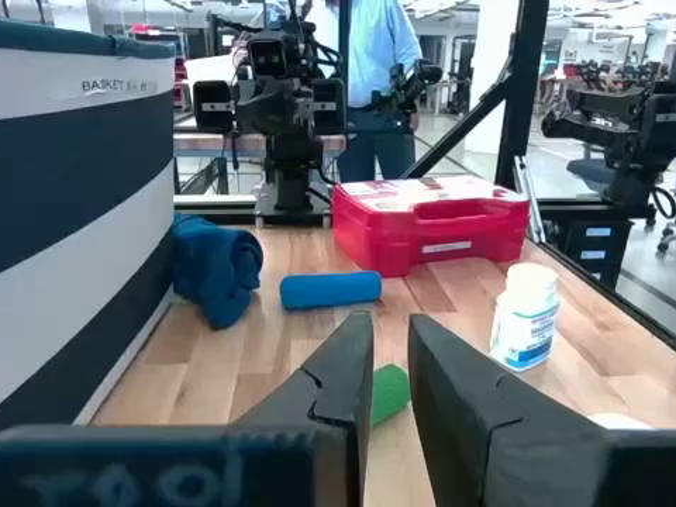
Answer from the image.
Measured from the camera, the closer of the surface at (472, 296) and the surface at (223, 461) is the surface at (223, 461).
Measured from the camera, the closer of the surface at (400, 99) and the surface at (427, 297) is the surface at (427, 297).
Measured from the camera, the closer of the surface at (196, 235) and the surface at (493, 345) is the surface at (493, 345).
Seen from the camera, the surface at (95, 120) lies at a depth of 11 inches.
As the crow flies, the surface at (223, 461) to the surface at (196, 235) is 19 inches.
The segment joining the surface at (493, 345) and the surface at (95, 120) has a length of 14 inches.
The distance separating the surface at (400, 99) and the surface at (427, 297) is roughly 62 inches.
